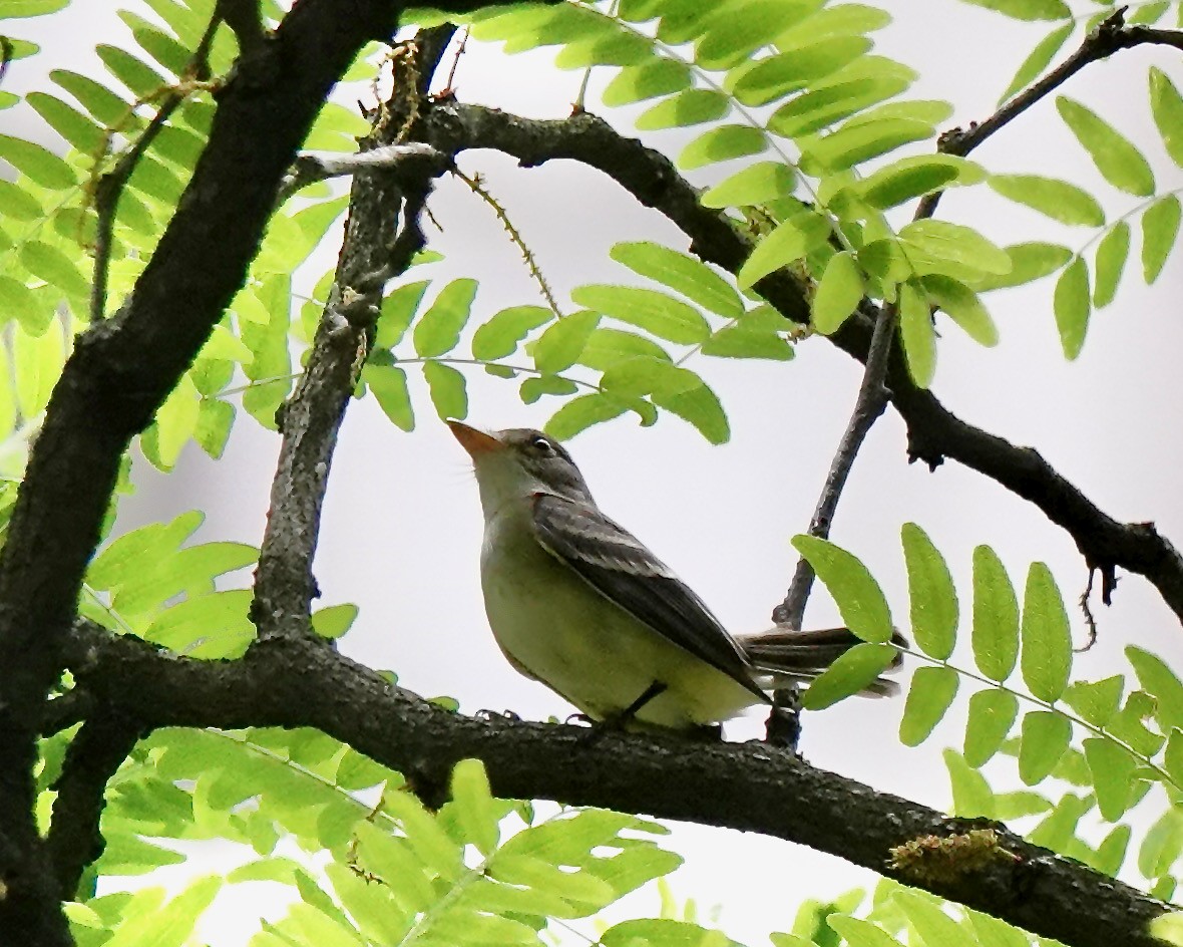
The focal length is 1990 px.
(1) How far off is the bird at (615,605) from point (99,589)?
Solution: The Euclidean distance from point (99,589) to the bird at (615,605) measures 0.131 meters.
(2) How far off is point (122,606) from point (317,65)?
Solution: The Euclidean distance from point (317,65) to point (122,606) measures 0.158 meters.
(3) Please report the distance between the lens and the bird at (615,605).
Solution: The bird at (615,605) appears at a camera distance of 0.501 meters.
(4) Is it point (122,606) or point (317,65) that's farther from the camera?
Solution: In this photo, of point (122,606) and point (317,65), the more distant one is point (122,606).
(5) How far away from the viewer does point (99,589) sit?
Solution: The depth of point (99,589) is 0.437 meters.
(6) How far away does point (1064,278) sit from the point where this was shot?
Solution: Relative to the camera, point (1064,278) sits at a depth of 0.477 meters.
